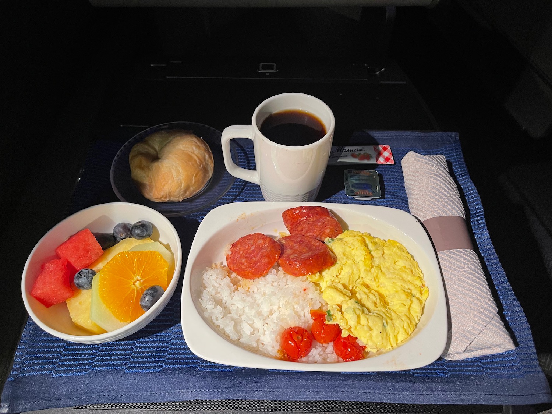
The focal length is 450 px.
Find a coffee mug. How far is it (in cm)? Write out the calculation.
Pixel: (285, 147)
Endpoints: (264, 198), (308, 95)
Span in the image = √((308 − 264)² + (198 − 95)²) = 112 px
Real span ≈ 9.9 cm
Distance from the camera = focal length × real span ÷ span in the image = 450 × 9.9 ÷ 112 = 39.8 cm
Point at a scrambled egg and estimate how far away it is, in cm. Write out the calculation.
Pixel: (372, 290)
Endpoints: (343, 233), (400, 342)
Span in the image = √((400 − 343)² + (342 − 233)²) = 123 px
Real span ≈ 10.2 cm
Distance from the camera = focal length × real span ÷ span in the image = 450 × 10.2 ÷ 123 = 37.3 cm
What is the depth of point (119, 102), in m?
0.525
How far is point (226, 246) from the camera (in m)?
0.401
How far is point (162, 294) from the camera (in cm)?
35.0
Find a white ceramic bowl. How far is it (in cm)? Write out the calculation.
Pixel: (95, 225)
Endpoints: (33, 319), (160, 213)
Span in the image = √((160 − 33)² + (319 − 213)²) = 165 px
Real span ≈ 13.7 cm
Distance from the camera = focal length × real span ÷ span in the image = 450 × 13.7 ÷ 165 = 37.4 cm
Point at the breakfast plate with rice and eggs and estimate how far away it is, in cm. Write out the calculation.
Pixel: (313, 287)
Endpoints: (185, 281), (443, 296)
Span in the image = √((443 − 185)² + (296 − 281)²) = 258 px
Real span ≈ 21.4 cm
Distance from the camera = focal length × real span ÷ span in the image = 450 × 21.4 ÷ 258 = 37.3 cm
